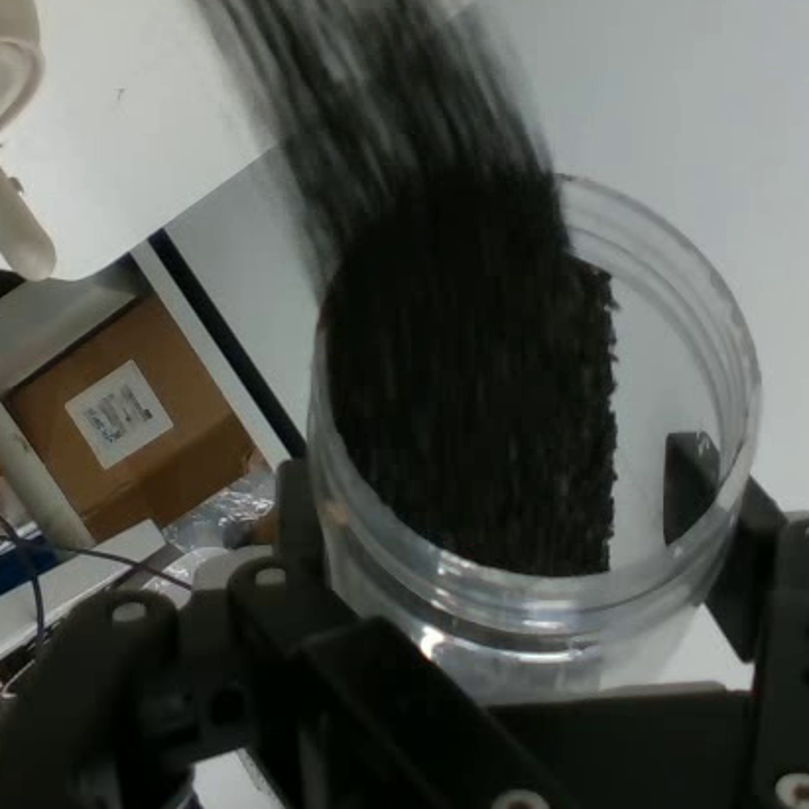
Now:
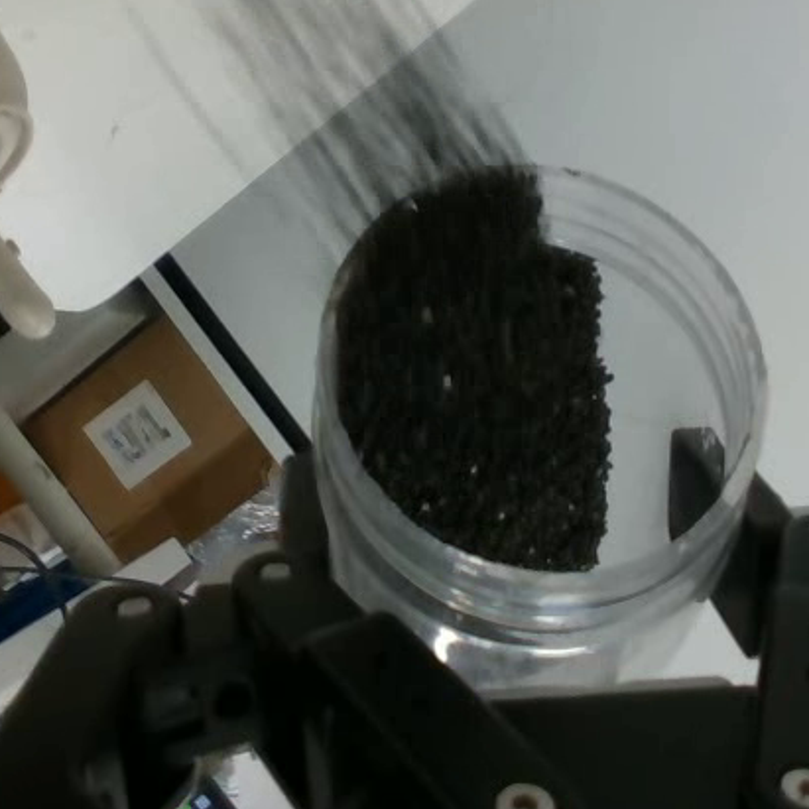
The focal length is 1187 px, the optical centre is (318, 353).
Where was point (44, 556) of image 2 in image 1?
[19, 530]
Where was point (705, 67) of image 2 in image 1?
[716, 76]
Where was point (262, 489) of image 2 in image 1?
[241, 476]
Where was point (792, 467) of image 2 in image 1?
[777, 483]
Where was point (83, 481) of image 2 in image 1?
[62, 457]
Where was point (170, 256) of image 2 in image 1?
[164, 233]
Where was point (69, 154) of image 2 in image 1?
[73, 113]
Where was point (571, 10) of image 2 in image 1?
[585, 10]
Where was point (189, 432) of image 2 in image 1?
[171, 414]
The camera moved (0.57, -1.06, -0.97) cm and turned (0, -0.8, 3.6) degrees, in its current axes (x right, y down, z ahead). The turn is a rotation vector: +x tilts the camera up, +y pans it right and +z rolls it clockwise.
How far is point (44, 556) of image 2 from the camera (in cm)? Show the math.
Same point in image 1: (19, 530)
Lens distortion: small
Corrected for the turn = (19, 530) rotated by (0, 0.8, -3.6) degrees = (48, 547)
Parallax in y = 547 - 556 = -9 px, too small to triangulate
Estimated depth: about 132.8 cm
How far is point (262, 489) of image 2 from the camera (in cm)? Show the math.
Same point in image 1: (241, 476)
Lens distortion: small
Corrected for the turn = (241, 476) rotated by (0, 0.8, -3.6) degrees = (265, 480)
Parallax in y = 480 - 489 = -9 px, too small to triangulate
Estimated depth: about 143.9 cm
